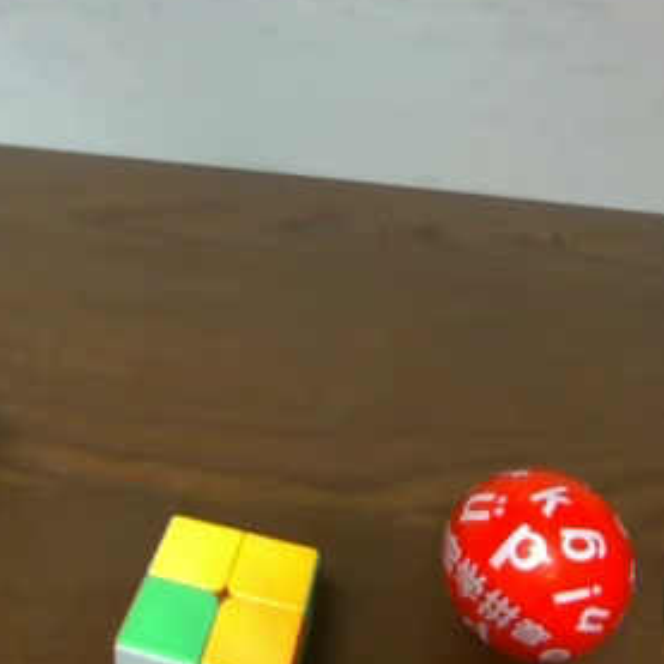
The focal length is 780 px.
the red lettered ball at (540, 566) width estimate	5.9 cm.
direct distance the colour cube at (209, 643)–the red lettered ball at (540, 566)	10.4 cm.
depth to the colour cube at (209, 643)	21.2 cm.
